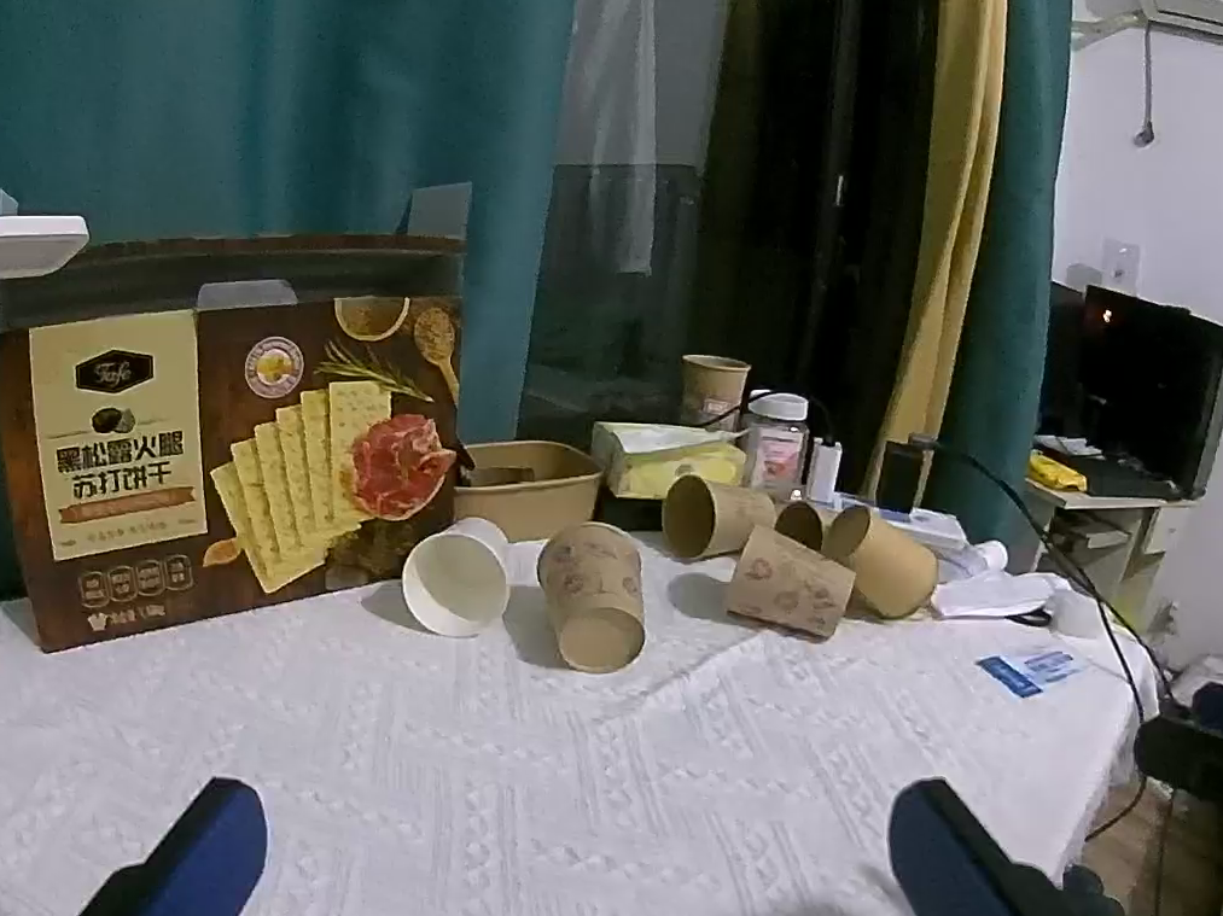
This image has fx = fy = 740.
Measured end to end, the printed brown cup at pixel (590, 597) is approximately 4.1 inches.
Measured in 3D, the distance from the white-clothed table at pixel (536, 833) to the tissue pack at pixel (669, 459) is 15.8 inches.
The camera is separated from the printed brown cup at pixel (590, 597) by 17.9 inches.
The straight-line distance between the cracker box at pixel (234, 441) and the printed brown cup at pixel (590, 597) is 10.0 inches.
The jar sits 30.4 inches from the camera.
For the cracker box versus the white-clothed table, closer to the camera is the white-clothed table.
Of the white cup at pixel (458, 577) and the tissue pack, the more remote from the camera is the tissue pack.
